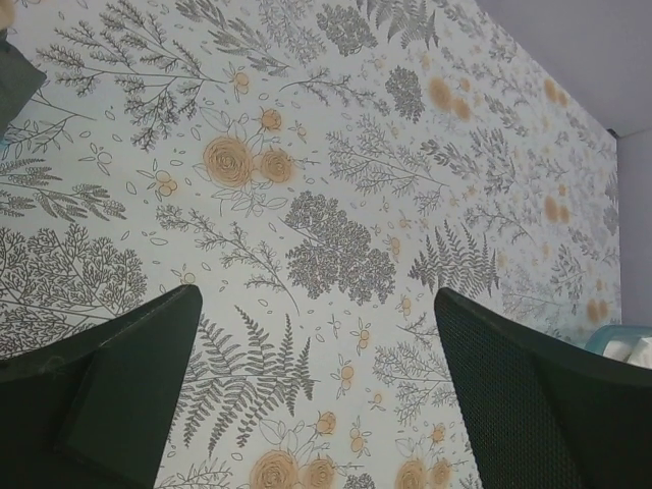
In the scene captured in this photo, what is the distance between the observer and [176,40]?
290 mm

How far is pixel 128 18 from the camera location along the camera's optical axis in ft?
0.896

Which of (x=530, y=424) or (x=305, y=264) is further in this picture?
(x=305, y=264)

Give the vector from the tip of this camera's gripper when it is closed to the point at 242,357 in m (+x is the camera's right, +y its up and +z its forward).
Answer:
(-0.053, -0.061, 0.139)

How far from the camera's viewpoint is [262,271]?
306 mm

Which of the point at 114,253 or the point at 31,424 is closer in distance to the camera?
the point at 31,424

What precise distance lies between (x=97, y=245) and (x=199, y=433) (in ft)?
0.457

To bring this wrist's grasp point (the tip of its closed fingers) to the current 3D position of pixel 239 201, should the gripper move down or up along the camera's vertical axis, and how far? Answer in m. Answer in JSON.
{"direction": "up", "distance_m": 0.054}

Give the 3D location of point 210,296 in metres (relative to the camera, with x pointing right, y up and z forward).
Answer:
(-0.076, -0.034, 0.281)

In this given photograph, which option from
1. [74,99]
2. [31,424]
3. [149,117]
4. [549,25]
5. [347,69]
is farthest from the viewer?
[549,25]

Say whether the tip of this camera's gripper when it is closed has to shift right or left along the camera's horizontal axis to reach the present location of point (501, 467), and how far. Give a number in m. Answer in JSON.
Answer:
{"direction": "right", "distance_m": 0.046}

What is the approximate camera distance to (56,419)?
0.070 m

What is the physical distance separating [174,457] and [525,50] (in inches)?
27.07

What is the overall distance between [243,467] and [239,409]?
40mm

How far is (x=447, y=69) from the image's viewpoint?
1.568 ft

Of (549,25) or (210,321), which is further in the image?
(549,25)

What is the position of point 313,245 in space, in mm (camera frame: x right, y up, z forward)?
(-4, 3, 336)

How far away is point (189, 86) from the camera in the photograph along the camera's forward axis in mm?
292

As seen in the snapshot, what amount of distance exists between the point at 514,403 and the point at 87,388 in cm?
9.2

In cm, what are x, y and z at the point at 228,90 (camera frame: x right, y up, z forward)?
(-6.9, 12.3, 30.9)

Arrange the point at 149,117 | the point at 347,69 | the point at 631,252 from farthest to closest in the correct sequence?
the point at 631,252
the point at 347,69
the point at 149,117

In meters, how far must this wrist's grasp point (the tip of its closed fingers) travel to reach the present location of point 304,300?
0.177

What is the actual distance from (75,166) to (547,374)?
0.266 meters

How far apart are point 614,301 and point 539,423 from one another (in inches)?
29.57

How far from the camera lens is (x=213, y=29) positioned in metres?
0.308

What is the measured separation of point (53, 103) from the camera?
0.791 ft

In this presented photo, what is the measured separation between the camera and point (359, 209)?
36.9 centimetres
